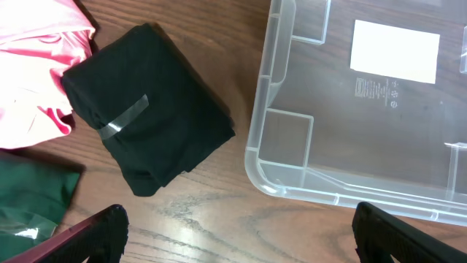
[INFO] tool tip to the dark cloth at (180, 128) along axis: 0.171 m.
[INFO] end effector lateral offset to the dark cloth at (180, 128): 0.061 m left.
[INFO] the coral-pink cloth at (47, 30) alignment move from the tool axis: 0.215 m left; 0.058 m up.
[INFO] the coral-pink cloth at (47, 30) offset from fingertips along pointing direction: 0.222 m.
